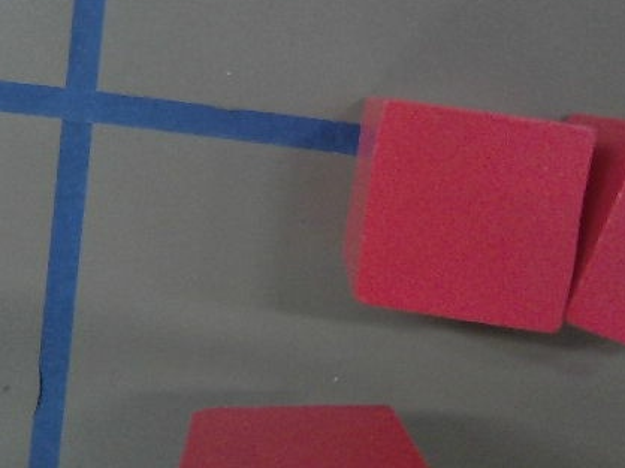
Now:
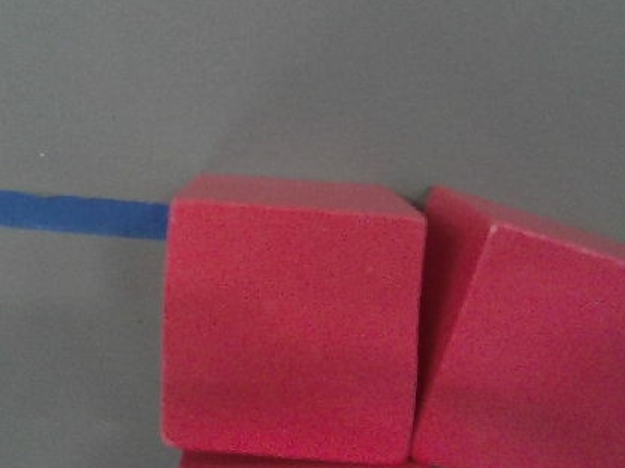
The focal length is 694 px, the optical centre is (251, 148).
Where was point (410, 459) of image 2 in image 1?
[565, 325]
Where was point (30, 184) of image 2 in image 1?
[217, 100]
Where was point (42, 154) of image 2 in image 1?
[229, 75]
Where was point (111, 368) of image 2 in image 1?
[276, 262]
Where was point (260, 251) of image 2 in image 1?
[452, 146]
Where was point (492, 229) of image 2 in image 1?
out of view
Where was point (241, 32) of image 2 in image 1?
out of view
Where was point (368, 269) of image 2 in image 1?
[542, 165]
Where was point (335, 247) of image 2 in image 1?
[515, 145]
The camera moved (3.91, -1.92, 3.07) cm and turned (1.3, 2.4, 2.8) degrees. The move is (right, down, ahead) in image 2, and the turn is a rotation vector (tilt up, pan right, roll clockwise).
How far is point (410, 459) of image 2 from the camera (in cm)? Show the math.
Same point in image 1: (565, 325)
Lens distortion: small
Without the rotation = (565, 325) rotated by (-1.3, -2.4, -2.8) degrees = (541, 324)
Shift in y = 324 - 459 = -135 px
Pixels from centre = 324 - 148 = 176 px
Depth = (focal length * move down - pixels from centre * move ahead) / shift = (694 * (-1.92) - 176 * 3.07) / (-135) = (-1332.48 - 540.32) / (-135) = -1872.8 / (-135) = 13.9 cm
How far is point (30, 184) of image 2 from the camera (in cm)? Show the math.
Same point in image 1: (217, 100)
Lens distortion: small
Without the rotation = (217, 100) rotated by (-1.3, -2.4, -2.8) degrees = (186, 118)
Shift in x = 186 - 30 = 156 px
Pixels from centre = 186 - 251 = -65 px
Depth = (focal length * move right - pixels from centre * move ahead) / shift = (694 * 3.91 - (-65) * 3.07) / 156 = (2713.54 - (-199.55)) / 156 = 2913.09 / 156 = 18.7 cm
